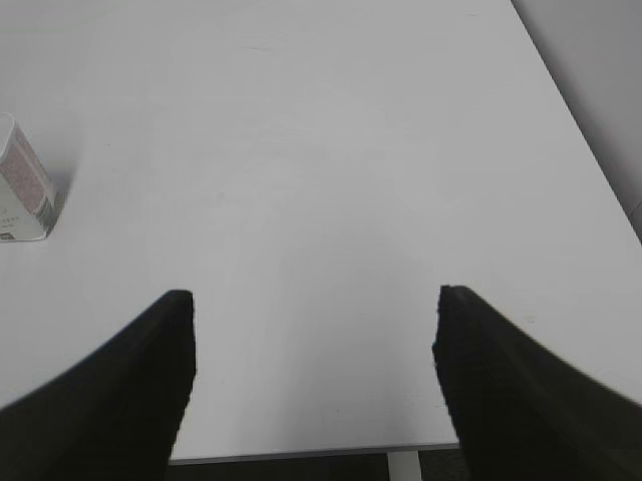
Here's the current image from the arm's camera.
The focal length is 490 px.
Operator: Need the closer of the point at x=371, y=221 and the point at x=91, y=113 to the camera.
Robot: The point at x=371, y=221.
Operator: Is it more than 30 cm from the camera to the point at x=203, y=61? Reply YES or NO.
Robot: YES.
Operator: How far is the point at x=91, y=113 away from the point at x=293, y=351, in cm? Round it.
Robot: 33 cm.
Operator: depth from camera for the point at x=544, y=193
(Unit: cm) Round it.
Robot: 45 cm.
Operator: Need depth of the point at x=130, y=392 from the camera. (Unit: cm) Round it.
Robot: 8 cm.
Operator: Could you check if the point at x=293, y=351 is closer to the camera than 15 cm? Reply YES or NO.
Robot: NO.
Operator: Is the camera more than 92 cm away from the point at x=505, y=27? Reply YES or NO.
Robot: NO.
